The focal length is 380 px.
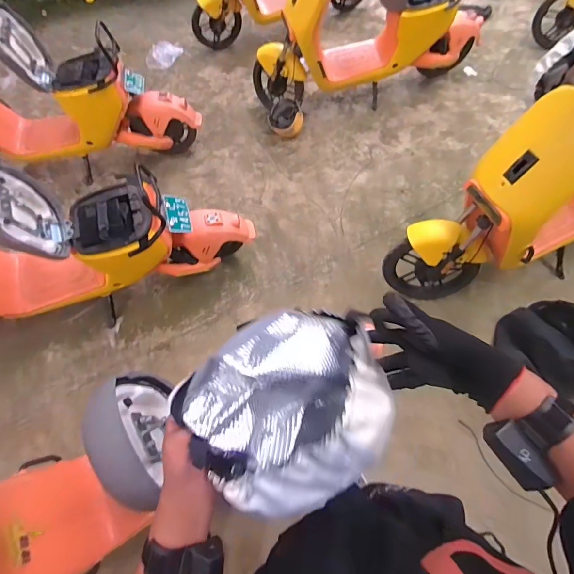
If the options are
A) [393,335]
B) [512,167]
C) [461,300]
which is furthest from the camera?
[461,300]

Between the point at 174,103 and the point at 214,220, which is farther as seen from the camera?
the point at 174,103

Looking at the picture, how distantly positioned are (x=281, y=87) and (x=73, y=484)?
2.170 m

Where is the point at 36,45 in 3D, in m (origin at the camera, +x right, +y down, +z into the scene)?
(-1.202, -1.161, 1.799)

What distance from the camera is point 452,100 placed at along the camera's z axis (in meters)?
2.345

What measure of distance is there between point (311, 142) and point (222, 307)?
1186mm

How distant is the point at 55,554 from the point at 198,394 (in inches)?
33.28

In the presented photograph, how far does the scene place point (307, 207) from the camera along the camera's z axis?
204.8 cm

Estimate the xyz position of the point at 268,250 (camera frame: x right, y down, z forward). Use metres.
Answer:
(-0.094, -0.184, 1.902)

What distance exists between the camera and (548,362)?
4.807 ft

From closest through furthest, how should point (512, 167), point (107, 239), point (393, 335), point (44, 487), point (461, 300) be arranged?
point (393, 335)
point (44, 487)
point (512, 167)
point (107, 239)
point (461, 300)

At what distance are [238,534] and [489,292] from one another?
143.1 cm

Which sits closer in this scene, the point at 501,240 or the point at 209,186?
the point at 501,240

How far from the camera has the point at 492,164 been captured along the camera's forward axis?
118.4cm

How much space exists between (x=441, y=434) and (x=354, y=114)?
6.307 ft

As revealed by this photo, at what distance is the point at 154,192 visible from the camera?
1.274m

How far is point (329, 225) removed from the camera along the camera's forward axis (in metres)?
1.986

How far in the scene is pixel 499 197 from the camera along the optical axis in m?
1.202

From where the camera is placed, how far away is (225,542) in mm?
1196

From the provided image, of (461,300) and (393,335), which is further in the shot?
(461,300)

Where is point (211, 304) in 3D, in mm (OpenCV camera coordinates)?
(-356, 80, 1778)

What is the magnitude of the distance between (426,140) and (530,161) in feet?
4.000

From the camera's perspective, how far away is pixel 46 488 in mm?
987
